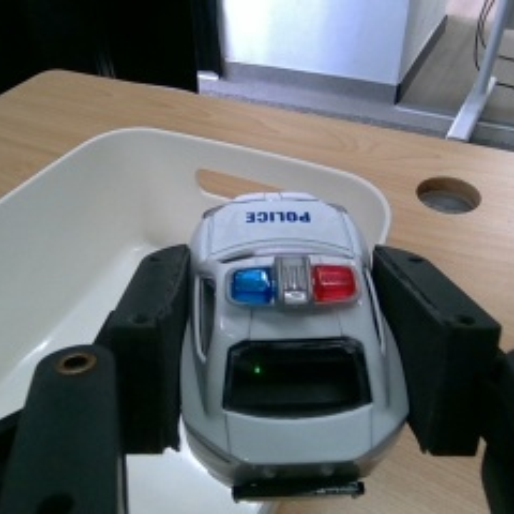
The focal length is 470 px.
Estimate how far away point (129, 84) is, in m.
0.583
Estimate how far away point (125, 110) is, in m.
0.532
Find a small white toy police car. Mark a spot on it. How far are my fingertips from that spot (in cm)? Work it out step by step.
Where the fingertips would meet: pixel (278, 283), depth ~ 11.2 cm
Small white toy police car: pixel (296, 405), depth ~ 7.9 cm
Ahead = object depth - fingertip depth = 7.9 - 11.2 = -3.3 cm
Right of the fingertips ~ 0.1 cm
Down from the fingertips ~ 1.9 cm
Total distance = sqrt(ahead**2 + right**2 + down**2) = sqrt((-3.3)**2 + 0.1**2 + 1.9**2) = 3.8 cm
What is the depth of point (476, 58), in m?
1.900
